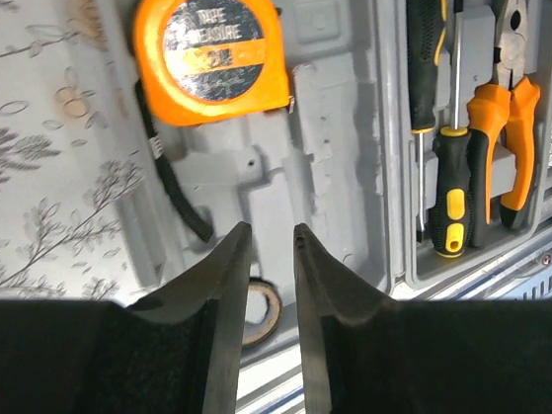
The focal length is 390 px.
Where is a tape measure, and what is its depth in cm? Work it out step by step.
Location: (208, 33)
Edges: (136, 58), (280, 29)
Size in the image = sqrt((280 - 136)^2 + (58 - 29)^2) = 147 px
Physical size ≈ 5.8 cm
Depth = focal length * physical size / size in the image = 390 * 5.8 / 147 = 15.4 cm
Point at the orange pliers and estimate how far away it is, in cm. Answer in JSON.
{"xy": [502, 105], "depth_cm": 22.1}
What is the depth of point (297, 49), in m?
0.18
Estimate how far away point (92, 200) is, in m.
0.17
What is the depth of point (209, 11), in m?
0.14
